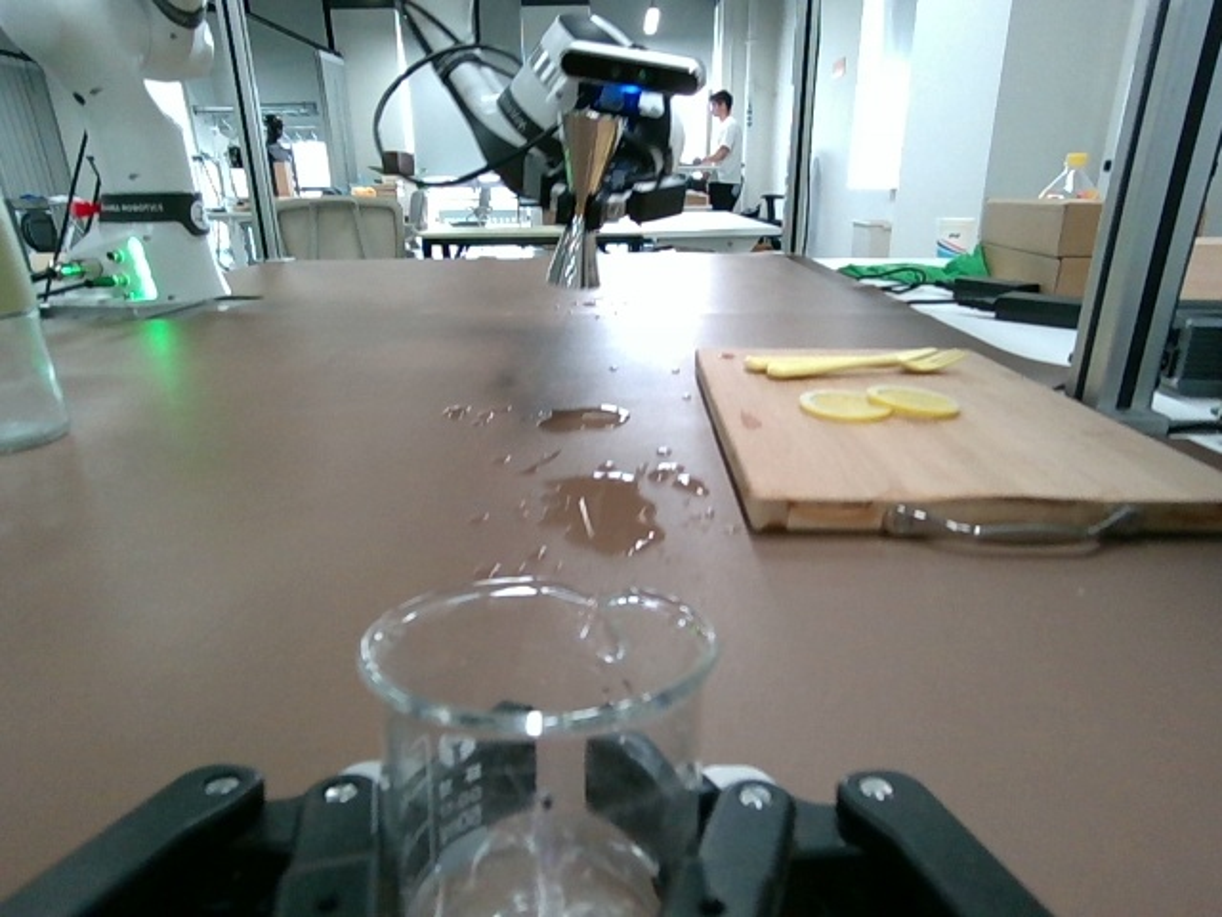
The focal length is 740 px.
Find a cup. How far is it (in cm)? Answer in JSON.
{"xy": [541, 765], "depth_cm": 9.6}
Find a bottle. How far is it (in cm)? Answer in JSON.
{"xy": [1066, 182], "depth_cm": 127.5}
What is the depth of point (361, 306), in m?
1.022
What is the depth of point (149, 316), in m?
0.969
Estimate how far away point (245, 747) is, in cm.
21.5
